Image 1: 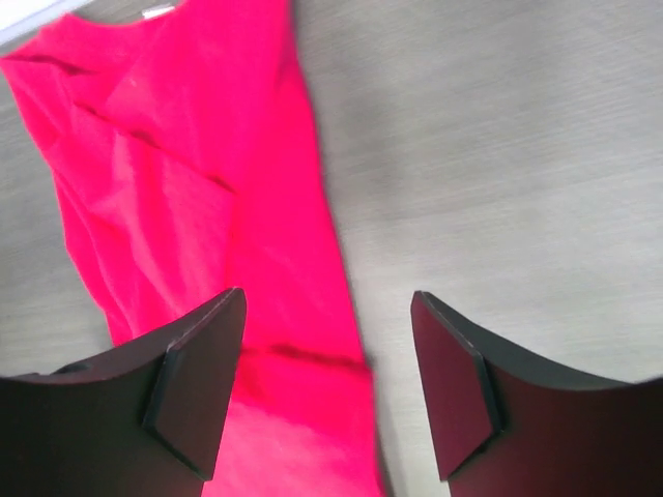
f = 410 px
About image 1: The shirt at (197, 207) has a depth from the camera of 284 mm.
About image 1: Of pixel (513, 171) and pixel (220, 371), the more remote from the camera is pixel (513, 171).
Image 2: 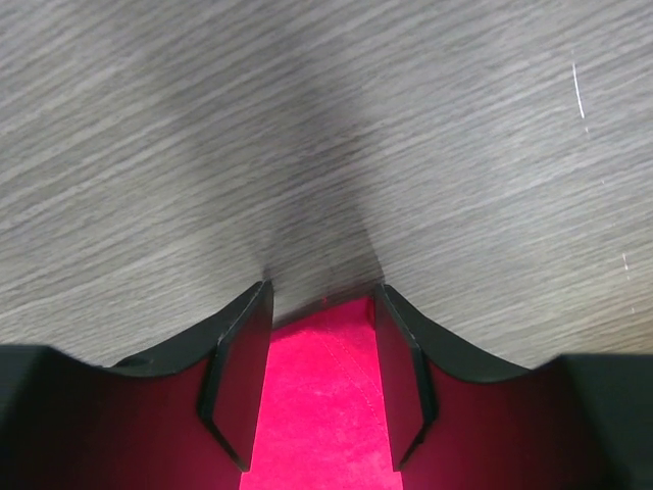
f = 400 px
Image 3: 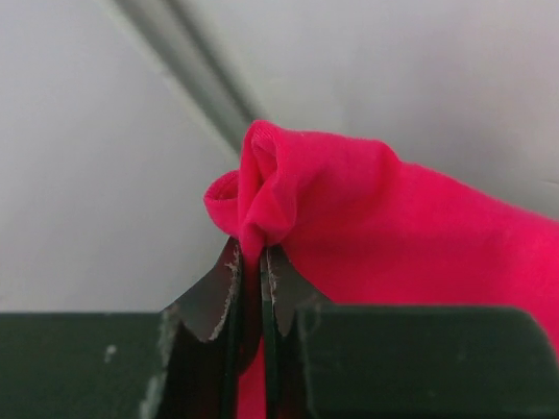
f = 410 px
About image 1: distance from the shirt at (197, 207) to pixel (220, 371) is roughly 189 mm
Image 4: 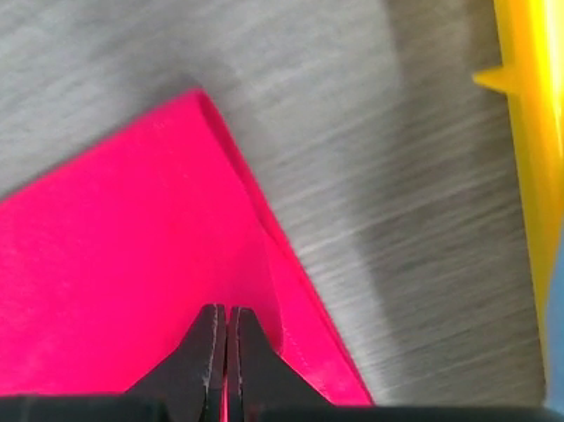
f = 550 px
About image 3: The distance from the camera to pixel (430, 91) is 217 mm.
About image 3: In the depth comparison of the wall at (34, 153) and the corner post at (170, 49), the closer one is the wall.
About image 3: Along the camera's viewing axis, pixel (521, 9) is 153 mm out.
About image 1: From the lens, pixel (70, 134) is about 300 mm away.
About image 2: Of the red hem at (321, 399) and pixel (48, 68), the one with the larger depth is the red hem at (321, 399).
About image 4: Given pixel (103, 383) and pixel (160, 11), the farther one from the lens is pixel (103, 383).
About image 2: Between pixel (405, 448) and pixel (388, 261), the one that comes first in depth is pixel (405, 448).
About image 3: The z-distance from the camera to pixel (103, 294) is 273 mm.
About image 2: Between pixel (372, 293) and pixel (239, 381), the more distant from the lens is pixel (372, 293).
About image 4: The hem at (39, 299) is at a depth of 191 mm.
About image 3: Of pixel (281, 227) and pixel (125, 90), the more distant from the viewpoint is pixel (125, 90).
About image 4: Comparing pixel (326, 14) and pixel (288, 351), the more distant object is pixel (288, 351).
